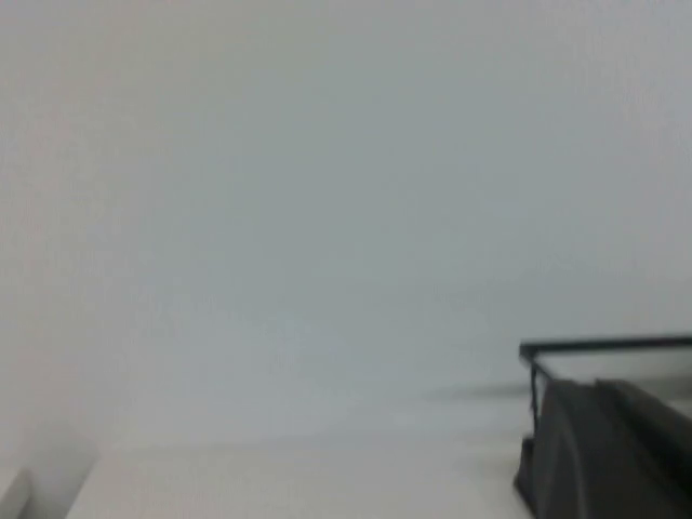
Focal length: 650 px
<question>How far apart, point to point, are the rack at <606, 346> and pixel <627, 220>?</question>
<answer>123 millimeters</answer>
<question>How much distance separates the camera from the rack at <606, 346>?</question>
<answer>513 millimeters</answer>
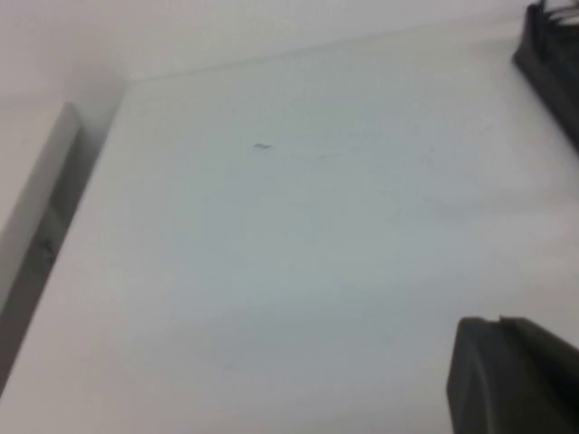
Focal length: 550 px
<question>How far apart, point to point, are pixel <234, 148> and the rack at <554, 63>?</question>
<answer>259 millimeters</answer>
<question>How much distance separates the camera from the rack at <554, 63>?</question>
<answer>427 millimeters</answer>
